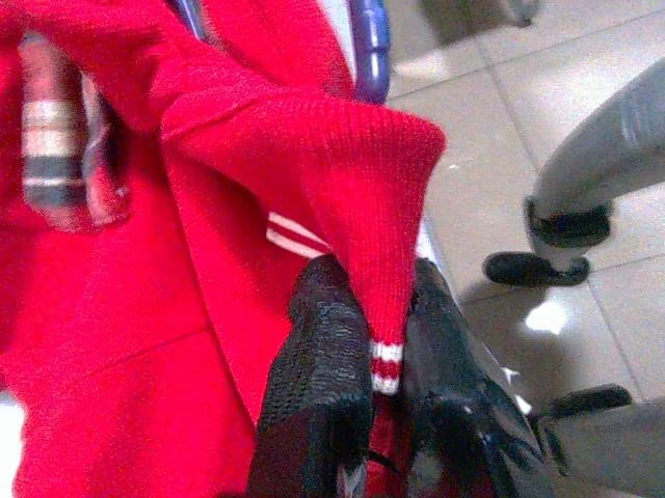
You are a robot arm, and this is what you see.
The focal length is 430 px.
* **proximity winner the point at (x=453, y=100) vs the point at (x=225, y=131):** point at (x=225, y=131)
* **range to the point at (x=423, y=61) (millimeters):** 951
* **the point at (x=375, y=256) to the point at (x=244, y=121) dist (millimeters):** 35
